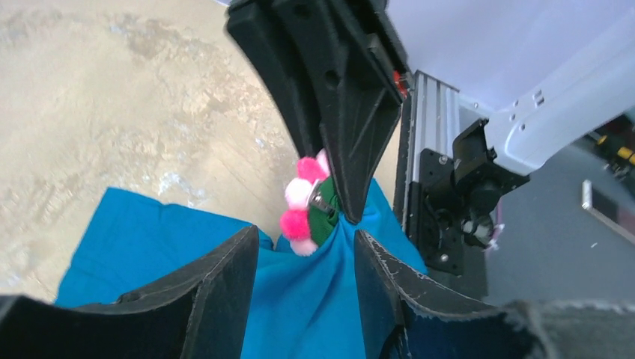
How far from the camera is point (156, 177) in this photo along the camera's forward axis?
365 mm

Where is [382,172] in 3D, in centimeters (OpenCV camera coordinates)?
(9.2, -1.3, 48.9)

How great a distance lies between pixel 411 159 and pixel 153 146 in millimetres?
373

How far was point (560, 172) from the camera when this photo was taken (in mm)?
638

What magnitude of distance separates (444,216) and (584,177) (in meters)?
0.43

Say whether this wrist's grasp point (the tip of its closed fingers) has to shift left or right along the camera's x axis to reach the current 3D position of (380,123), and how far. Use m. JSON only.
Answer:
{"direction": "right", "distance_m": 0.043}

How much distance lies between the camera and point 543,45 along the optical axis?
0.55m

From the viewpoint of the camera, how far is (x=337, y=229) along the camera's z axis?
0.18 meters

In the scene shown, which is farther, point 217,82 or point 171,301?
point 217,82

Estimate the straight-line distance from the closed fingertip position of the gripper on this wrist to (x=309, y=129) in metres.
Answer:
0.06

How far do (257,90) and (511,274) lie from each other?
46.0cm

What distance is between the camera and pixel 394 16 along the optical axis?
56.7 cm

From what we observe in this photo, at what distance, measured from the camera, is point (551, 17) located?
1.684 ft

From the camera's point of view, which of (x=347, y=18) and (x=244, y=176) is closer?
(x=347, y=18)

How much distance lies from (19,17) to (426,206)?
586mm

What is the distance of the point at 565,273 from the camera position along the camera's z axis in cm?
50.7

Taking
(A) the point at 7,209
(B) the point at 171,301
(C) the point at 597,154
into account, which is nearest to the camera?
(B) the point at 171,301

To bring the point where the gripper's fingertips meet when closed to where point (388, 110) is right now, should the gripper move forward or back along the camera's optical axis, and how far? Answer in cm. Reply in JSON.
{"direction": "forward", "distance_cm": 5.0}

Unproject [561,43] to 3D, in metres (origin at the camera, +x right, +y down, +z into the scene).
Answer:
(0.407, -0.234, 0.541)

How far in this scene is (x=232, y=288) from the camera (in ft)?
0.33

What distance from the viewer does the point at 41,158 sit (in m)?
0.33

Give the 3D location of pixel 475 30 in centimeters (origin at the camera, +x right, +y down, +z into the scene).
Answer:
(26.7, -26.2, 55.6)

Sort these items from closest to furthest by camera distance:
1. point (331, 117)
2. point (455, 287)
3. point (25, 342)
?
1. point (25, 342)
2. point (331, 117)
3. point (455, 287)

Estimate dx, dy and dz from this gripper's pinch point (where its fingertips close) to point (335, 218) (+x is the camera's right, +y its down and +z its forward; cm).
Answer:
(1.5, -0.3, 3.3)

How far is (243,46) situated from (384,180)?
0.35m

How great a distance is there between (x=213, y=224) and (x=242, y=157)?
100 mm

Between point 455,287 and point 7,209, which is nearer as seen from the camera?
point 7,209
